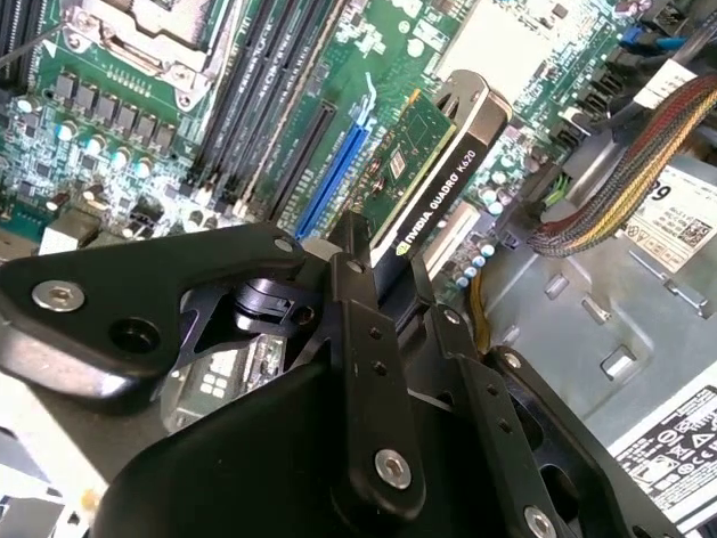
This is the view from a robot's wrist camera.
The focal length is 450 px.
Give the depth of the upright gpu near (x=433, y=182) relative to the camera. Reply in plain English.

The upright gpu near (x=433, y=182) sits 125 millimetres from the camera.

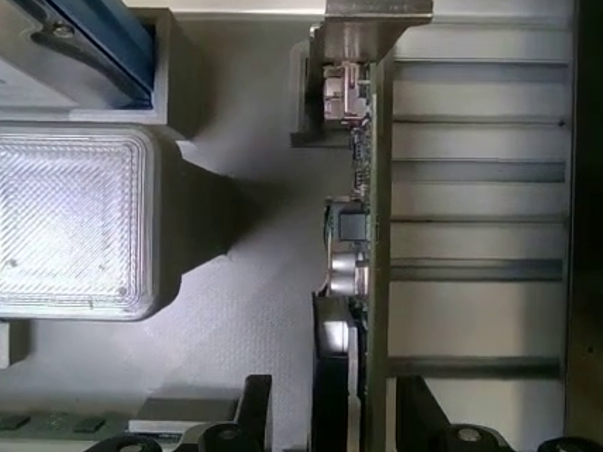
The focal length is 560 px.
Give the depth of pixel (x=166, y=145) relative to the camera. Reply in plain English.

Pixel (x=166, y=145) sits 85 millimetres from the camera.

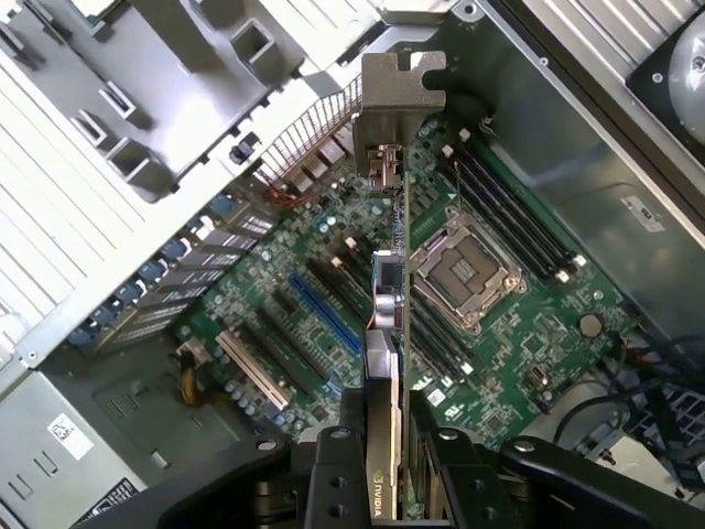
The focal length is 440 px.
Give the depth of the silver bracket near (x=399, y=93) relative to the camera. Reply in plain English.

The silver bracket near (x=399, y=93) sits 136 millimetres from the camera.

